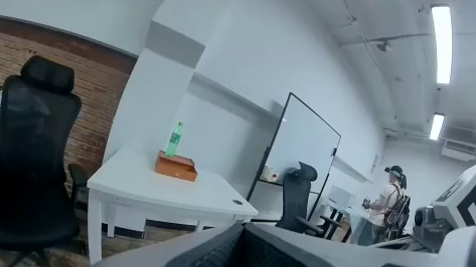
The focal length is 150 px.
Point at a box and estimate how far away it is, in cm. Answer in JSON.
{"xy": [173, 170], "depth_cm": 81.1}
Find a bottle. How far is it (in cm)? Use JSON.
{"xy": [175, 137], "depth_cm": 93.6}
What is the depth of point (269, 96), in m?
1.406
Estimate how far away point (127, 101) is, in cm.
87.4
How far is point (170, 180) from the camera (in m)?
0.762
